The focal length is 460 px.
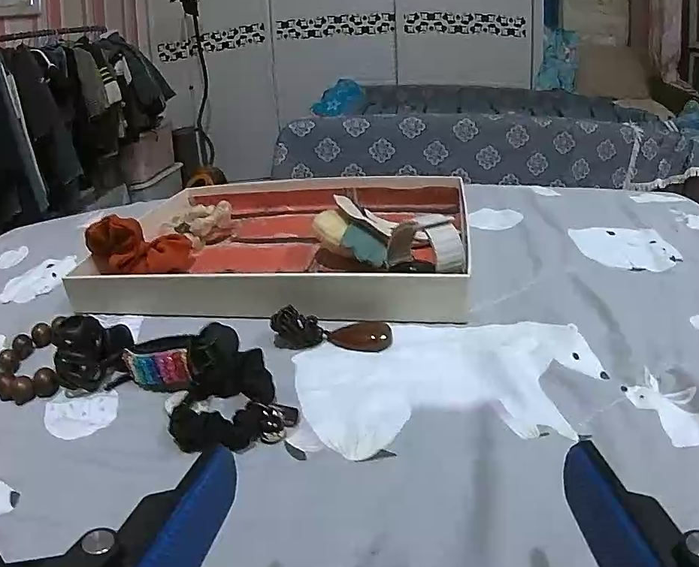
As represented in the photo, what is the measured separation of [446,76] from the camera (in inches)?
124.39

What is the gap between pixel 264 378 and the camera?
0.24 m

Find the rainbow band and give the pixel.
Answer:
[163,366]

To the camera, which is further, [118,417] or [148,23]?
[148,23]

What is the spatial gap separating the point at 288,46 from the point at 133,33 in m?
1.28

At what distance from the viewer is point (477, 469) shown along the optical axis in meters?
0.18

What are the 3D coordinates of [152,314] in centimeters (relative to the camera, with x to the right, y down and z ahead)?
(-15.2, 2.1, 33.7)

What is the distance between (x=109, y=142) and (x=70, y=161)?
0.45 metres

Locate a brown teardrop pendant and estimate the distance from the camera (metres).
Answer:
(365,336), 0.279 metres

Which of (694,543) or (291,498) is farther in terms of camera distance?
(291,498)

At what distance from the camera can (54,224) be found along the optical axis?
620 millimetres

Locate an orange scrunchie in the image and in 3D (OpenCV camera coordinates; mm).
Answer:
[140, 246], at (-177, -34, 367)

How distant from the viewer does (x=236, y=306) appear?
31.7cm

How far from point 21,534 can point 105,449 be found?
0.07 m

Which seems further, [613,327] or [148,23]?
[148,23]

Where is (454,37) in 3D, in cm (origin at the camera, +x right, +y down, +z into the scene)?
(72.1, -182.5, 301.8)

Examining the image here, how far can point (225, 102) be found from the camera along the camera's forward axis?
335.1cm

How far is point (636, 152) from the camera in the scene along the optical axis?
139.7 cm

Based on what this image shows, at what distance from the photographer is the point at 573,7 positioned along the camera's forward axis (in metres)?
2.83

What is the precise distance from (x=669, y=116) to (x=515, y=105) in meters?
1.05
